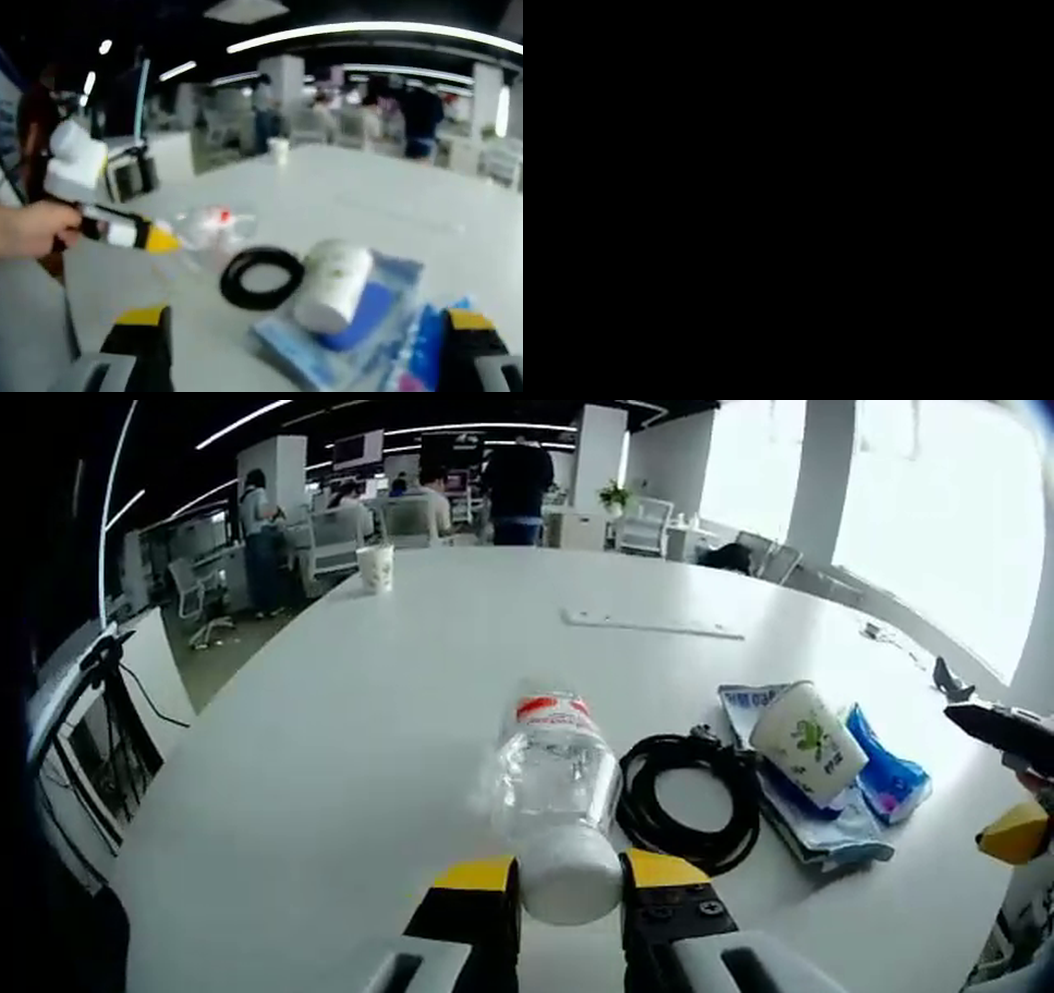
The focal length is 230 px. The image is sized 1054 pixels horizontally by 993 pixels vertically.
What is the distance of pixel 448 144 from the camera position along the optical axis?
87.12 inches

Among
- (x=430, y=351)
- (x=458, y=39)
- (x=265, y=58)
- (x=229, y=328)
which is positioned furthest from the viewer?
(x=265, y=58)

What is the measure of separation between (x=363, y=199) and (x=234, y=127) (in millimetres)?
3860

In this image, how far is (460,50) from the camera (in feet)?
8.84

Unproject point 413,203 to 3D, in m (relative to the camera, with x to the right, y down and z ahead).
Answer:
(0.364, 0.016, 0.472)

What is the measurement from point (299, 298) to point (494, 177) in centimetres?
318.1

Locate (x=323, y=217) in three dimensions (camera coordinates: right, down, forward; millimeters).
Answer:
(121, 42, 443)

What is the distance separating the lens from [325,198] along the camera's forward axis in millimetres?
526

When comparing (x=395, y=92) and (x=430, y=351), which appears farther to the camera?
(x=395, y=92)

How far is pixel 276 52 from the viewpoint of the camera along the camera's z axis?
5.26 metres

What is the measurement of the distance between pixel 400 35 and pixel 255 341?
5595 millimetres

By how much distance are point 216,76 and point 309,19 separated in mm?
2988

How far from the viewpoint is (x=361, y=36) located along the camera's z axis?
155.18 inches

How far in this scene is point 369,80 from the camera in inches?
112.02

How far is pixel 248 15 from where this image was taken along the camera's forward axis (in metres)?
2.75

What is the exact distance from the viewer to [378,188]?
0.58m

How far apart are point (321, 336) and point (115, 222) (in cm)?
23.8

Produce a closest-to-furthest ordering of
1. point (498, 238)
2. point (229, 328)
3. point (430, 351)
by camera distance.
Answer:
point (430, 351) → point (229, 328) → point (498, 238)

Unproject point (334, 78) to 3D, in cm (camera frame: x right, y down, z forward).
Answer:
(100.9, -177.0, 301.6)

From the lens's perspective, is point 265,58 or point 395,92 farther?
point 265,58

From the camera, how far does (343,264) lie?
0.660 ft

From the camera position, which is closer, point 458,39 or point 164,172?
point 164,172

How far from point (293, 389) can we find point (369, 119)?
2599 mm
